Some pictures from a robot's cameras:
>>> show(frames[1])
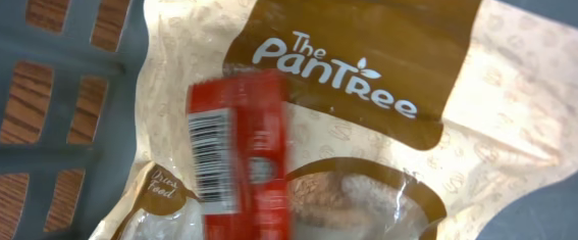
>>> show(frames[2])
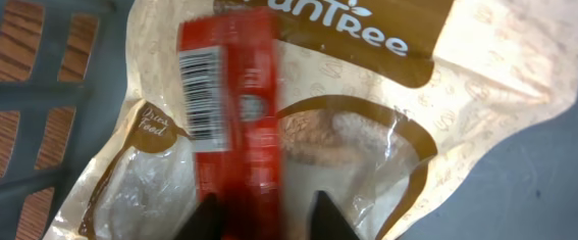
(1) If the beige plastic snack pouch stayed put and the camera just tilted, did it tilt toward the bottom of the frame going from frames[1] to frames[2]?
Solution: Yes.
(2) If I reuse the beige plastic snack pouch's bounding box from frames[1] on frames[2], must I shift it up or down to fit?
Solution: Up.
